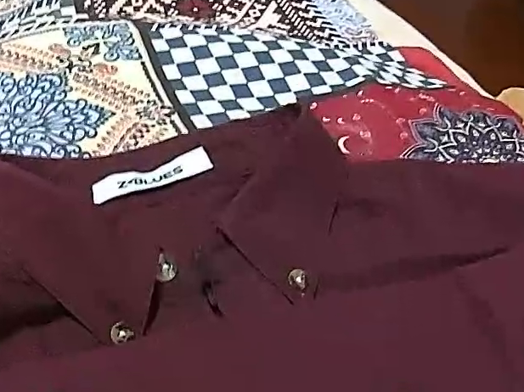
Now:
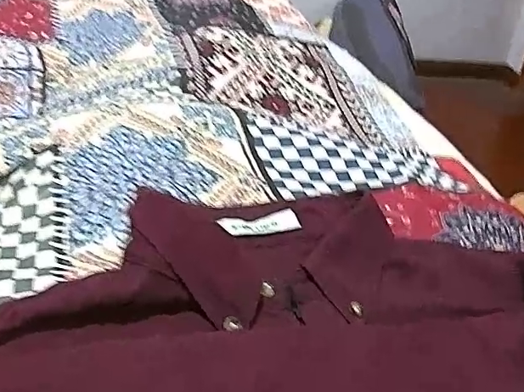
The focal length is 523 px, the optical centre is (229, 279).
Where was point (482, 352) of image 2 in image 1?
[479, 325]
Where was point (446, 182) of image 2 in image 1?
[414, 78]
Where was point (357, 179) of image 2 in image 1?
[297, 87]
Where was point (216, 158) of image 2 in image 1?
[107, 89]
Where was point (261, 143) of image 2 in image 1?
[168, 59]
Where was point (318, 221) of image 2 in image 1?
[239, 157]
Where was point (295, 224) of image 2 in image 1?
[206, 166]
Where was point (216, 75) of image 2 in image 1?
out of view
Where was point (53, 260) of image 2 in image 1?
out of view
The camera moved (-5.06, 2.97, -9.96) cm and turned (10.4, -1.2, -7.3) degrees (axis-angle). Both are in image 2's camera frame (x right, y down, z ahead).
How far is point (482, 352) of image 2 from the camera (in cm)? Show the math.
Match in image 1: (479, 325)
Lens distortion: too large to triangulate
Estimated depth ≈ 32.2 cm
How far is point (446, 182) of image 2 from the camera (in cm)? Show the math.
Match in image 1: (414, 78)
Lens distortion: too large to triangulate
Estimated depth ≈ 55.0 cm
